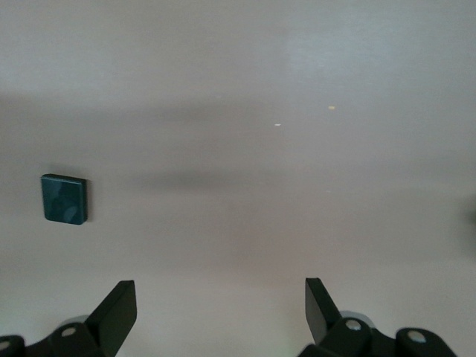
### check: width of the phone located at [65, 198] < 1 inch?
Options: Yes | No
No

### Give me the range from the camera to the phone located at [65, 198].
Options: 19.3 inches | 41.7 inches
19.3 inches

